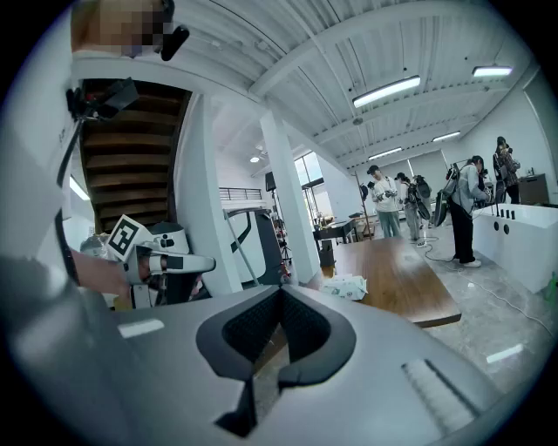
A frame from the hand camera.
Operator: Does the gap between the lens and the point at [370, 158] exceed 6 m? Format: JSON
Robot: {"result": false}
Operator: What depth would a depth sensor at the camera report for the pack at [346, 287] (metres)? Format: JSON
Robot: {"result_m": 0.42}
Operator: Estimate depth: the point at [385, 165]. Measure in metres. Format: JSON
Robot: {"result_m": 3.87}
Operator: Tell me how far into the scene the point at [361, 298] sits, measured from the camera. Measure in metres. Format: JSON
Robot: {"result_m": 0.38}
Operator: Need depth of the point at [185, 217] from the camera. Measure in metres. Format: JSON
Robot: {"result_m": 1.56}
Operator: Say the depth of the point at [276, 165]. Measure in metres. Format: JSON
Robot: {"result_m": 1.54}
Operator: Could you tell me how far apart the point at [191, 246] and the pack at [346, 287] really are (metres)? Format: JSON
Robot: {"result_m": 1.80}
